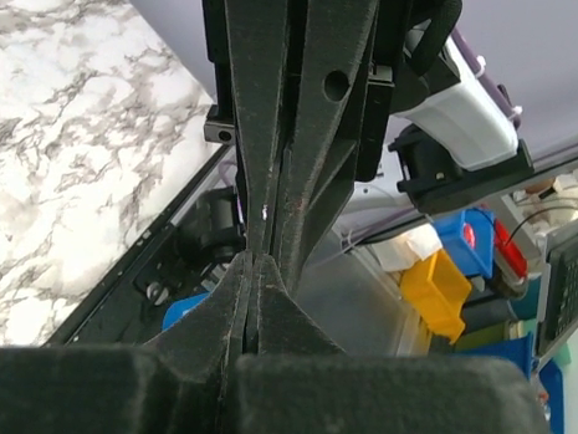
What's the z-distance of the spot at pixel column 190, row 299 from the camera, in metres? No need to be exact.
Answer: roughly 0.65 metres
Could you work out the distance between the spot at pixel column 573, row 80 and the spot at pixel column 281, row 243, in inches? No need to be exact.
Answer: roughly 26 inches
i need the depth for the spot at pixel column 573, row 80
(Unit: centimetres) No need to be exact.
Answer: roughly 66 centimetres
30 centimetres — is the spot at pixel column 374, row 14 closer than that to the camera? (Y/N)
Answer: Y
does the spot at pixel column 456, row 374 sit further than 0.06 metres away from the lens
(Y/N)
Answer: N
